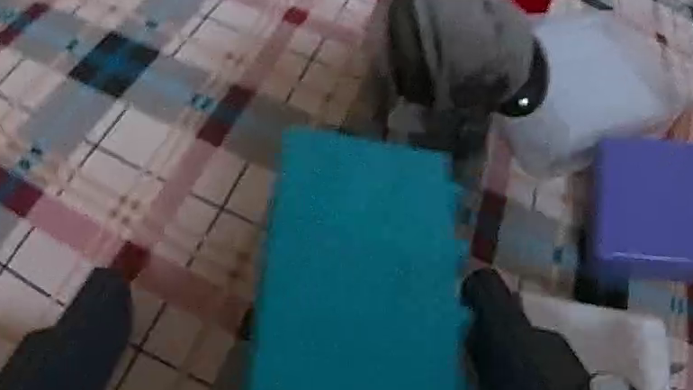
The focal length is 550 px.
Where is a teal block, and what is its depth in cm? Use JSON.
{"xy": [357, 338], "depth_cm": 9.3}
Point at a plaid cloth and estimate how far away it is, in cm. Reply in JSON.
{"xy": [42, 45], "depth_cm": 16.9}
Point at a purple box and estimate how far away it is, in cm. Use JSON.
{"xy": [652, 208], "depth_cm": 13.2}
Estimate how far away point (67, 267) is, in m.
0.123
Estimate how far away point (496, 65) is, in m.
0.128
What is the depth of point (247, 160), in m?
0.153
